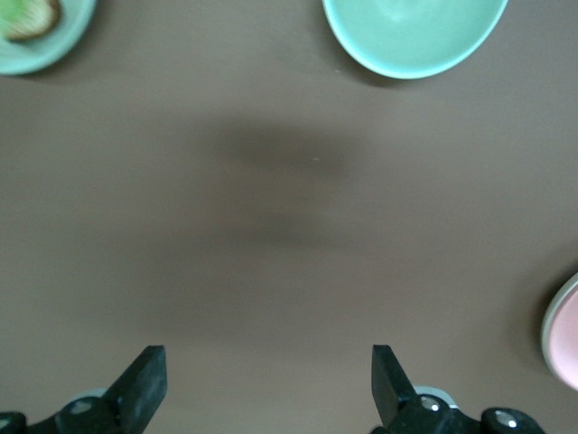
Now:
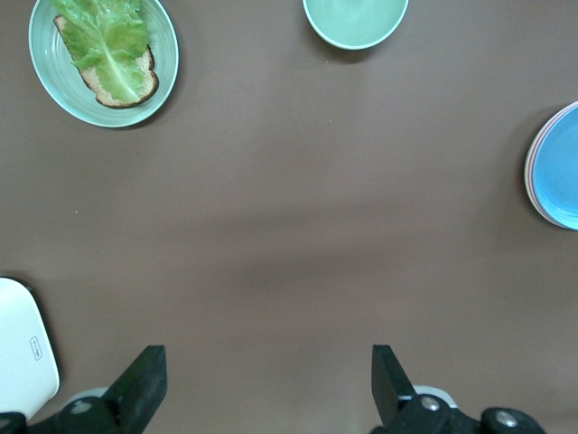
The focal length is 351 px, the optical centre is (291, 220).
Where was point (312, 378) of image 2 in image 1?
out of view
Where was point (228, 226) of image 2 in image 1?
[135, 254]
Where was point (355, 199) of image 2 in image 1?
[316, 271]
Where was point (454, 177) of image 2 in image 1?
[456, 283]
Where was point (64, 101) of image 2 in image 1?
out of view
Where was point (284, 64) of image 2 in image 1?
[271, 53]
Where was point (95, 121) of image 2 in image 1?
out of view
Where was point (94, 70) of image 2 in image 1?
out of view
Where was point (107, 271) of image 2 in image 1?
out of view
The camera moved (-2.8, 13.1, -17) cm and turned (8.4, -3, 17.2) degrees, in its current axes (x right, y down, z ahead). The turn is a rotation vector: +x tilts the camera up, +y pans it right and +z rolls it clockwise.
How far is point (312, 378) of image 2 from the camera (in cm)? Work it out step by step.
Match in image 1: out of view, so can't triangulate
Estimated depth ≈ 61.8 cm
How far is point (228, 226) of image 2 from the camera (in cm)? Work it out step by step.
Match in image 1: (135, 254)
Lens distortion: small
With the camera's turn undone = (135, 254) rotated by (-8.4, 3, -17.2) degrees = (176, 348)
Shift in y = 348 − 226 = 122 px
Pixels from centre = 348 − 220 = 128 px
Depth = (focal length × move down − pixels from centre × move ahead) / shift = (351 × 13.1 − 128 × (-17)) / 122 = (4598.1 − (-2176)) / 122 = 6774.1 / 122 = 55.5 cm
